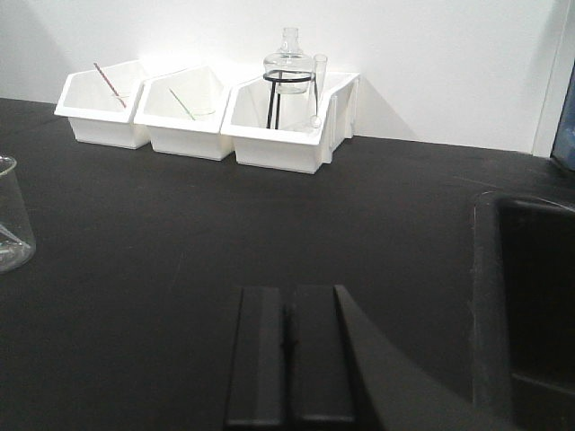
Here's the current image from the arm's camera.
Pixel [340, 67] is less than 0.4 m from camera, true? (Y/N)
N

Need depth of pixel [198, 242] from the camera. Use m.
Roughly 0.487 m from the viewpoint.

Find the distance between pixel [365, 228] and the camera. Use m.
0.517 m, roughly.

